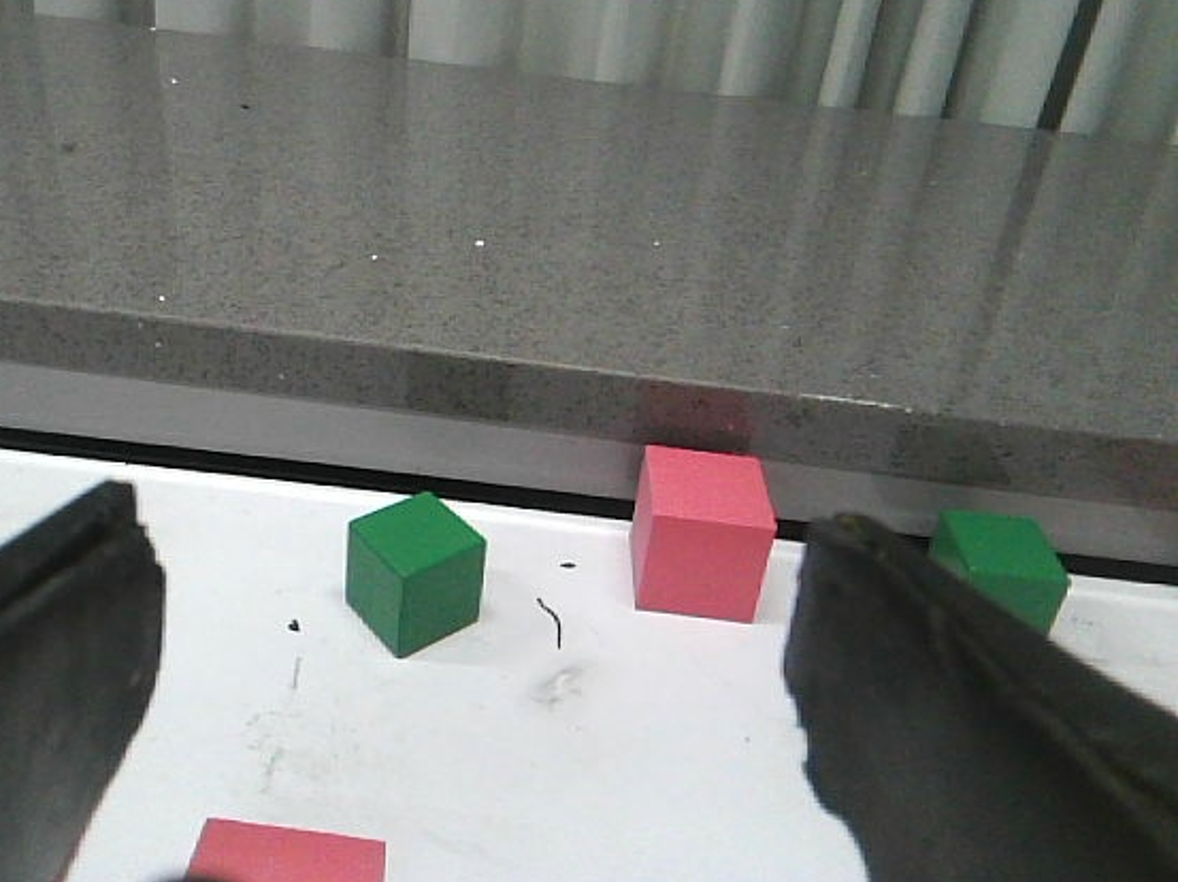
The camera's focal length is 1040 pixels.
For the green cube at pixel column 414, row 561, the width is 72 mm.
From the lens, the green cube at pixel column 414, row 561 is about 474 mm away.
